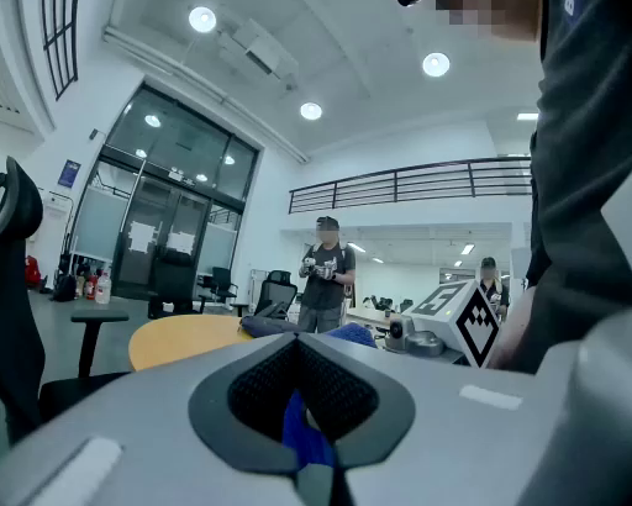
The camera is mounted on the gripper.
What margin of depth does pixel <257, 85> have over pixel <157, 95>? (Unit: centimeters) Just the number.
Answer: 98
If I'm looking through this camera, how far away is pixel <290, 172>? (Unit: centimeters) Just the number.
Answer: 539
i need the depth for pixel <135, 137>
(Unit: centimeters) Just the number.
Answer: 229
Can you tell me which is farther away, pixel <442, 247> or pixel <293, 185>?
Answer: pixel <293, 185>
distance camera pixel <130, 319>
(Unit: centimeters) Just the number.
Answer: 184
